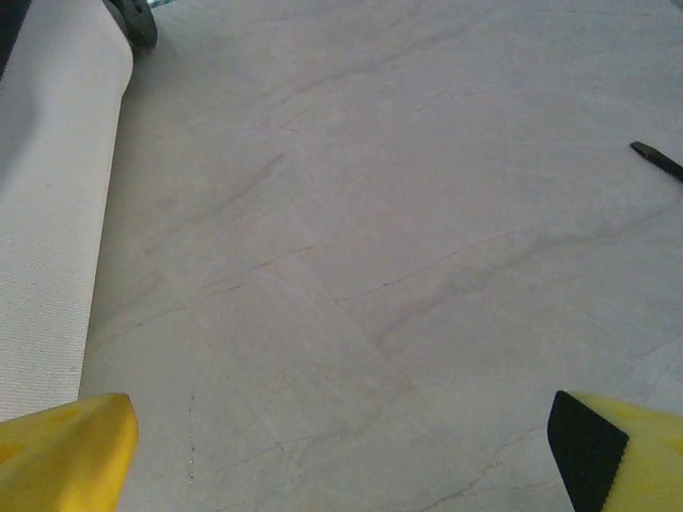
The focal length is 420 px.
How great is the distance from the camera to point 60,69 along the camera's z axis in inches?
7.83

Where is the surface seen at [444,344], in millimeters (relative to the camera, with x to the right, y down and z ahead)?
(43, 34, 166)

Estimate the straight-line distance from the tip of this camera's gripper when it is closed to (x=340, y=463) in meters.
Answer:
0.07

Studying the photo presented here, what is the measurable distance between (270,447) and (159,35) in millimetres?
353

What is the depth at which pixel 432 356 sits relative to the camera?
0.17 m

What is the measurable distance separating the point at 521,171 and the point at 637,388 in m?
0.10

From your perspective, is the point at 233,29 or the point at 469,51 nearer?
the point at 469,51

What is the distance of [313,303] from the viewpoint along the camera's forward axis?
18.9 cm

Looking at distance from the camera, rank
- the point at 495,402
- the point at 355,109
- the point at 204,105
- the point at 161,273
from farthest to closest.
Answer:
1. the point at 204,105
2. the point at 355,109
3. the point at 161,273
4. the point at 495,402

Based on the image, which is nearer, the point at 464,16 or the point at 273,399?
the point at 273,399

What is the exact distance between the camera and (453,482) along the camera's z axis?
14.1 centimetres

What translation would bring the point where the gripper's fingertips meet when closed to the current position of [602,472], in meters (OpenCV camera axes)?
(0.047, 0.004, -0.016)

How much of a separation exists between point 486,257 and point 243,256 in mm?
116

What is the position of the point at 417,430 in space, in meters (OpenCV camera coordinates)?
(0.030, 0.063, 0.152)

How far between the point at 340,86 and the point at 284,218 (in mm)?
104

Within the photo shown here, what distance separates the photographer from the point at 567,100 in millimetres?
217

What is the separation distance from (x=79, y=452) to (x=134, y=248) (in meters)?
0.17

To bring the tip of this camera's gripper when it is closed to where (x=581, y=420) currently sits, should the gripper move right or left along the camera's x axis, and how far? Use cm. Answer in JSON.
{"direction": "right", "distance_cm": 4.7}

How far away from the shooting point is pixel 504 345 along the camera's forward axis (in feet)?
0.53

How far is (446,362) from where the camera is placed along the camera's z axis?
16.2 cm

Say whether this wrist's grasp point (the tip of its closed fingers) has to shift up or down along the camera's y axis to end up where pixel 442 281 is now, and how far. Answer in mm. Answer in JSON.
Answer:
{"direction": "up", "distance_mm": 25}

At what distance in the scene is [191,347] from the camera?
19.1 centimetres

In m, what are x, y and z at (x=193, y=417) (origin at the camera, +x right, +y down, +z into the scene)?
(-0.059, 0.067, 0.174)

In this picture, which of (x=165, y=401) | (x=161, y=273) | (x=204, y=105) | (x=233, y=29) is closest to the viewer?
(x=165, y=401)

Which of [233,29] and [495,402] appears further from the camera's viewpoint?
[233,29]

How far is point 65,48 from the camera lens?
20.6cm

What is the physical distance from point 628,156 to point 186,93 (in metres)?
0.28
